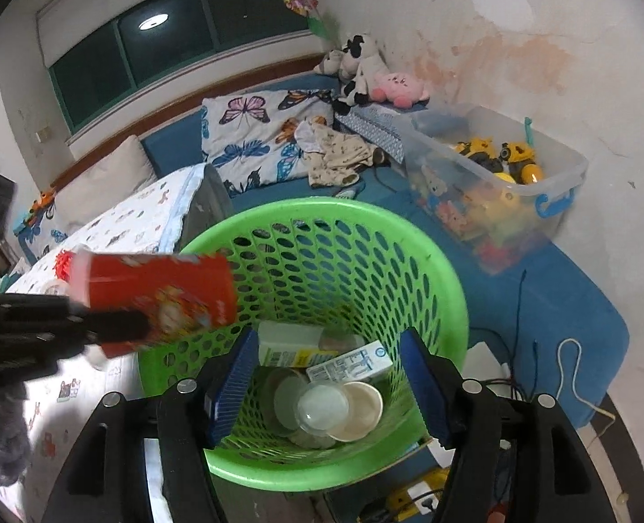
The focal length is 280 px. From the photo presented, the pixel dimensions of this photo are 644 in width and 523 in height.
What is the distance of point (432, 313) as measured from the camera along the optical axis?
214mm

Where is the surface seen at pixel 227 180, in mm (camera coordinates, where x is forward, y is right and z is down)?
(1035, -385, -329)

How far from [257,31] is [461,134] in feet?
5.54

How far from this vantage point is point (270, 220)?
0.974ft

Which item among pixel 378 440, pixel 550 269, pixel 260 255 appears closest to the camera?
pixel 378 440

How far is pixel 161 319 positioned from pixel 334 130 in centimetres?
105.3

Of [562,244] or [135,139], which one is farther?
[135,139]

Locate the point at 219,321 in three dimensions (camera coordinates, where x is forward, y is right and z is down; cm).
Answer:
(17.9, -7.1, 4.2)

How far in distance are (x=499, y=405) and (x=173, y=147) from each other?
1.40 m

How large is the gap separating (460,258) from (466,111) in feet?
1.61

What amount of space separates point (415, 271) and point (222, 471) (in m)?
0.22

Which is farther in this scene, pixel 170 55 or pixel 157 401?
pixel 170 55

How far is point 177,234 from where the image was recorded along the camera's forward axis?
0.34 metres

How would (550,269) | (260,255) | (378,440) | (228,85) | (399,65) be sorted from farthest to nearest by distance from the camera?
(228,85) → (399,65) → (550,269) → (260,255) → (378,440)

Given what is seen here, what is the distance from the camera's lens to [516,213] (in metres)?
0.41

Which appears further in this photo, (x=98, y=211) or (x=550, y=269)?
(x=98, y=211)

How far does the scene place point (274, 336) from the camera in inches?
13.40

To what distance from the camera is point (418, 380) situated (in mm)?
91

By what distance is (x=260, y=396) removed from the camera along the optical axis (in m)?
0.35

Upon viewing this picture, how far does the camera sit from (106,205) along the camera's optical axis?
96.0cm

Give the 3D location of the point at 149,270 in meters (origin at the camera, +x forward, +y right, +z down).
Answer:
(0.152, -0.111, 0.006)

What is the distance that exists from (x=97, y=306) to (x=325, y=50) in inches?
82.58

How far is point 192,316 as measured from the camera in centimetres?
16.3
